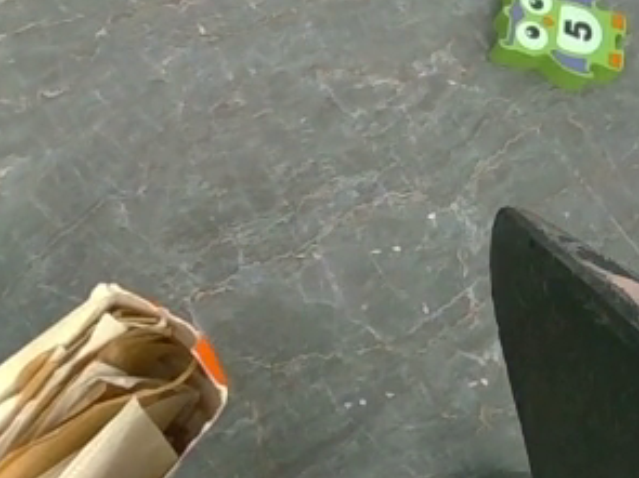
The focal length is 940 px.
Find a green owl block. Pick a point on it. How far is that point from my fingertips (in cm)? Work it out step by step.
Where the fingertips would meet: at (217, 234), depth ≈ 14.9 cm
Green owl block: at (562, 37), depth ≈ 50.7 cm
Ahead = object depth - fingertip depth = 50.7 - 14.9 = 35.8 cm
Right of the fingertips ≈ 18.2 cm
Down from the fingertips ≈ -6.2 cm
Straight-line distance = √(ahead² + right² + down²) = √(35.8² + 18.2² + (-6.2)²) = 40.6 cm
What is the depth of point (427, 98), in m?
0.504
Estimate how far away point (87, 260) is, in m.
0.449
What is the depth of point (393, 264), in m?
0.465
